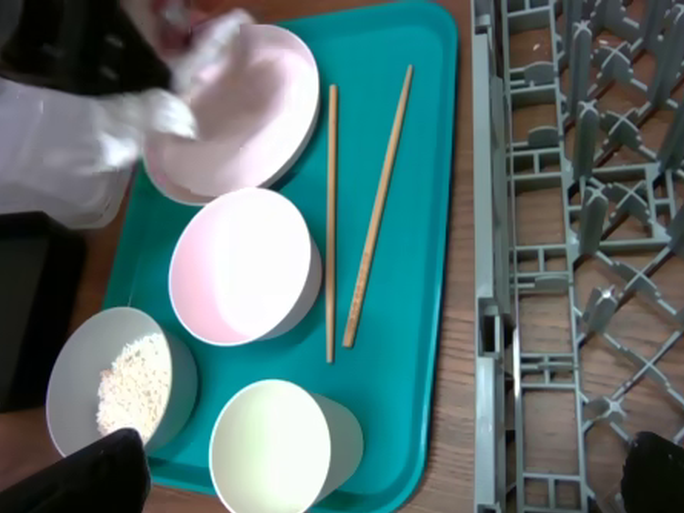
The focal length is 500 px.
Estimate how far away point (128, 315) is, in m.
0.392
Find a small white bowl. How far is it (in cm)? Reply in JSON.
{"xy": [119, 324], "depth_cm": 40.3}
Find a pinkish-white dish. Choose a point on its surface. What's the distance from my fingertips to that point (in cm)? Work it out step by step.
Where the fingertips would meet: pixel (382, 457), depth ≈ 9.5 cm
Pinkish-white dish: pixel (255, 97), depth ≈ 46.4 cm
Ahead = object depth − fingertip depth = 46.4 − 9.5 = 36.9 cm
Right of the fingertips ≈ -11.8 cm
Down from the fingertips ≈ -20.0 cm
Distance = √(ahead² + right² + down²) = √(36.9² + (-11.8)² + (-20.0)²) = 43.6 cm
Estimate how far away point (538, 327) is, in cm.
33.2
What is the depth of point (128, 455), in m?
0.090
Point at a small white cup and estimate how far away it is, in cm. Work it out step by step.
Pixel: (286, 440)
Opposite edges: (229, 401), (325, 497)
Size in pixels = √((325 − 229)² + (497 − 401)²) = 136 px
Real size ≈ 7.8 cm
Distance = focal length × real size ÷ size in pixels = 500 × 7.8 ÷ 136 = 28.7 cm
